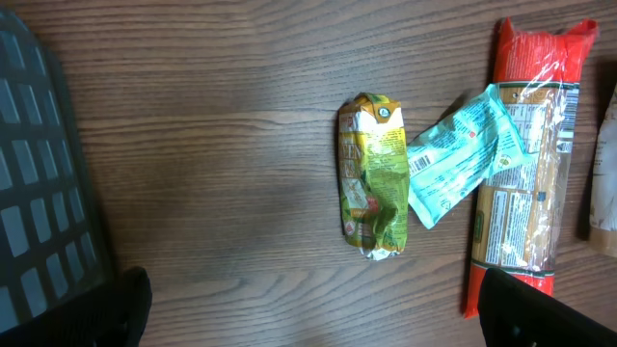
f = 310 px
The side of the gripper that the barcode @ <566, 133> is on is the right.
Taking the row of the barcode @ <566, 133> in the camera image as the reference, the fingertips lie below it.
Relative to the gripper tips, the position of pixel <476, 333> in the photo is lower.
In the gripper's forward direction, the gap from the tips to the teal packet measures 0.20 metres.
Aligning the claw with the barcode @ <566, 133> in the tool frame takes 0.24 metres right and 0.02 metres down.
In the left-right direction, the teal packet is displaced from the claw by 0.15 metres right.
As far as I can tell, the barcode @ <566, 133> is 0.29 metres from the camera.
